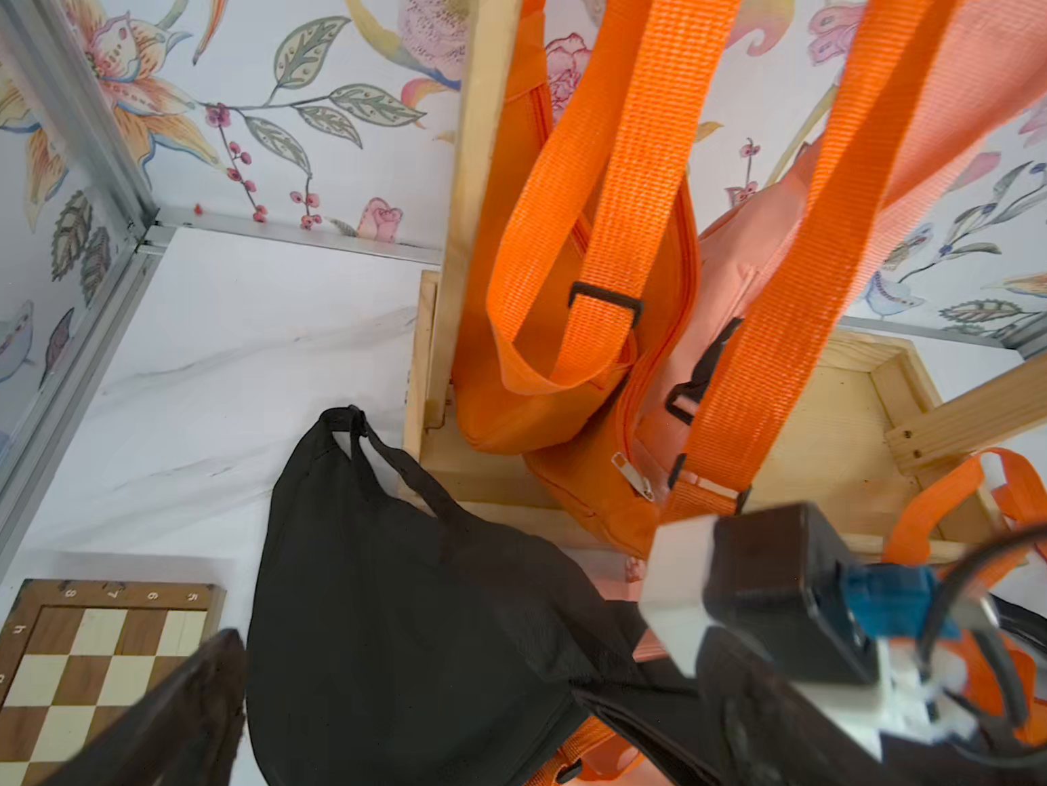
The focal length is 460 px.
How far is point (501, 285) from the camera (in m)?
0.190
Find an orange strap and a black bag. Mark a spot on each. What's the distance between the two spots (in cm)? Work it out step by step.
Orange strap: at (654, 60), depth ≈ 13.6 cm
Black bag: at (434, 629), depth ≈ 30.1 cm
Offset in the image plane ≈ 25.0 cm
Depth offset = 30.1 − 13.6 = 16.5 cm
Distance = √(offset in the image plane² + depth offset²) = √(25.0² + 16.5²) = 30.0 cm
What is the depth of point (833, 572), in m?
0.113
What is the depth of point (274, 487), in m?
0.370
